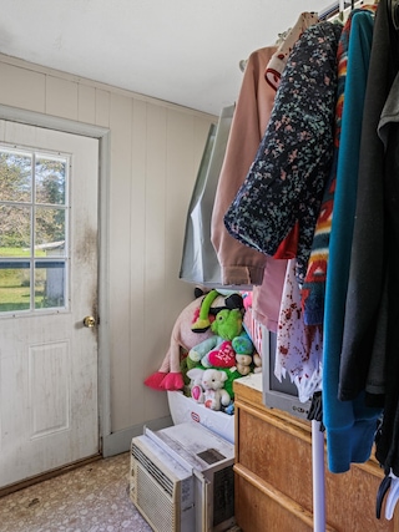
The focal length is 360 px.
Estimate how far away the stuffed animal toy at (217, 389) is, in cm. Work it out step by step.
Edges: (213, 368), (218, 410)
True size ~ 23.9 cm
Size in pixels = sqrt((218 - 213)**2 + (410 - 368)**2) = 42 px
Depth = focal length * true size / size in pixels = 360 * 23.9 / 42 = 204.9 cm
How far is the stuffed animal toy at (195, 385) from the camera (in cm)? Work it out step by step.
Edges: (198, 367), (197, 402)
True size ~ 20.9 cm
Size in pixels = sqrt((198 - 197)**2 + (402 - 367)**2) = 35 px
Depth = focal length * true size / size in pixels = 360 * 20.9 / 35 = 215.0 cm
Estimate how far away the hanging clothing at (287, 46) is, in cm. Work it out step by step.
Edges: (312, 11), (267, 84)
True size ~ 17.2 cm
Size in pixels = sqrt((312 - 267)**2 + (84 - 11)**2) = 86 px
Depth = focal length * true size / size in pixels = 360 * 17.2 / 86 = 72.0 cm
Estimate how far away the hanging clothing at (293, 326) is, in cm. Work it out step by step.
Edges: (297, 264), (297, 390)
True size ~ 24.5 cm
Size in pixels = 390 - 264 = 126 px
Depth = focal length * true size / size in pixels = 360 * 24.5 / 126 = 70.0 cm
